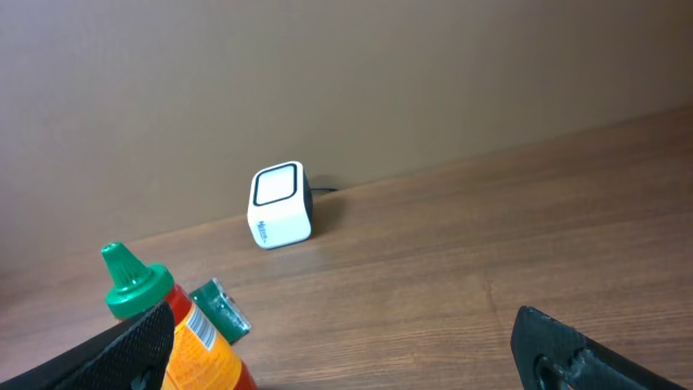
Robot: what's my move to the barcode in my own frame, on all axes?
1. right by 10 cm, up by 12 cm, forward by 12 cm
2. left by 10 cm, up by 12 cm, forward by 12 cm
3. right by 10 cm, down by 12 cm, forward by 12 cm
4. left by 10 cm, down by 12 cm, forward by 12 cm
4
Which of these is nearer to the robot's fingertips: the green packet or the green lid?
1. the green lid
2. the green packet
1
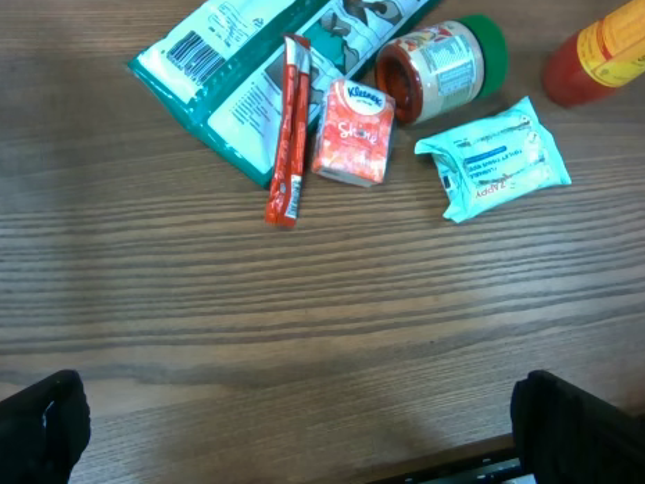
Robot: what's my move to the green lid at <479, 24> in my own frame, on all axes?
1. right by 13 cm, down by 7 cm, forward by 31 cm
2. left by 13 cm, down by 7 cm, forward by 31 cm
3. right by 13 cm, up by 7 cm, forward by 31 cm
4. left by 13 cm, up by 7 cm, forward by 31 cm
3
